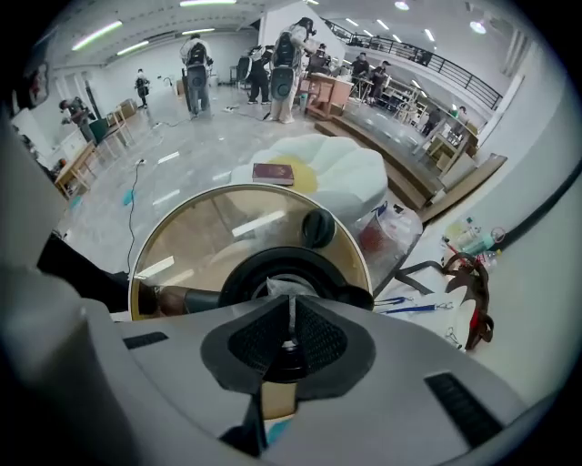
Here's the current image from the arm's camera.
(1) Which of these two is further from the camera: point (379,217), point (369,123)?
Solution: point (369,123)
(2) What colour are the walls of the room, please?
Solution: White
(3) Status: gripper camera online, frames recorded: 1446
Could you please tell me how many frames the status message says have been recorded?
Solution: The status message says 1446 frames have been recorded.
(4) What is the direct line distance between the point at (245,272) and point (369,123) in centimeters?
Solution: 282.0
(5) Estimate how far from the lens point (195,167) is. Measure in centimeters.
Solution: 109.7
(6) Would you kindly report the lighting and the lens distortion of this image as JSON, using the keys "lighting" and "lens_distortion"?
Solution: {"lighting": "bright indoor ceiling lights", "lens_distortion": "strong fisheye"}
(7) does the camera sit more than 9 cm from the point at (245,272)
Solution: Yes
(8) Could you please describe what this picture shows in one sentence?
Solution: A fisheye view from a gripper shows a round see-through tabletop with dark objects on or near it, in a bright, spacious room where several people are standing or working in the background.
